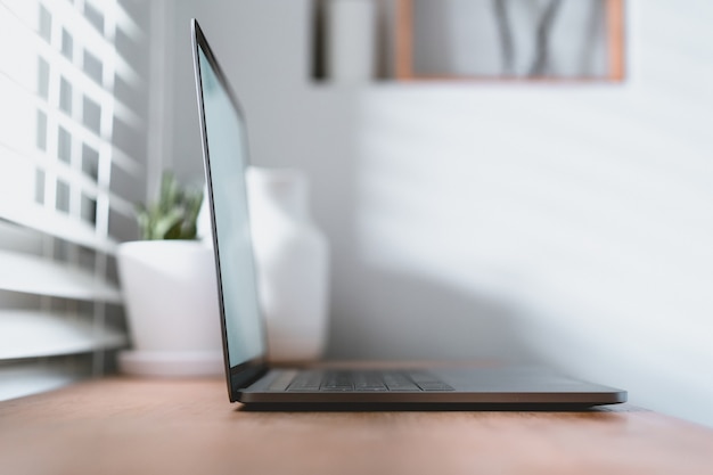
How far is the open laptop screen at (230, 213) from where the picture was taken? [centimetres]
approximately 76.3 cm
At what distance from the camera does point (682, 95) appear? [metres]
approximately 1.081 m
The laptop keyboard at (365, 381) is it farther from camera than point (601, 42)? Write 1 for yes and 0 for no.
0
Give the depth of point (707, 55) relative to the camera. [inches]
approximately 42.7 in
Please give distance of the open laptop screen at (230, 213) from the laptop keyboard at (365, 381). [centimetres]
approximately 13.6 cm
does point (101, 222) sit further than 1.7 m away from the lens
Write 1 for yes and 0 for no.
0
